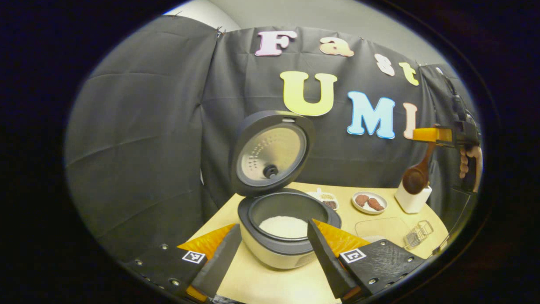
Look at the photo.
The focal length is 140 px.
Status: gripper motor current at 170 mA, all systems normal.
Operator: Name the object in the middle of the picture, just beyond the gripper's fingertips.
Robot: An open rice cooker
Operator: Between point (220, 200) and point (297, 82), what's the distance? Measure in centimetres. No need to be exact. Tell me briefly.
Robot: The distance is about 115cm.
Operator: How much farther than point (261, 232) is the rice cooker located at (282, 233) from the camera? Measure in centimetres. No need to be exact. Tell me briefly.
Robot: 9cm behind.
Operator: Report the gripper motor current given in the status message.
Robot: The gripper motor current is 170 mA.
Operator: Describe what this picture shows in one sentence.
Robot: A gripper with orange fingertips faces an open rice cooker on a light tabletop, with a dark curtain behind it bearing colorful letters that spell "Fast UMI".
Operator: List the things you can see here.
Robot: Rice cooker, table, gripper fingers, dark curtain, colorful letters, small bowl with brown items, white holder
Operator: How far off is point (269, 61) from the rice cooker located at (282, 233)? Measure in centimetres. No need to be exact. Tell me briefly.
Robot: 108cm
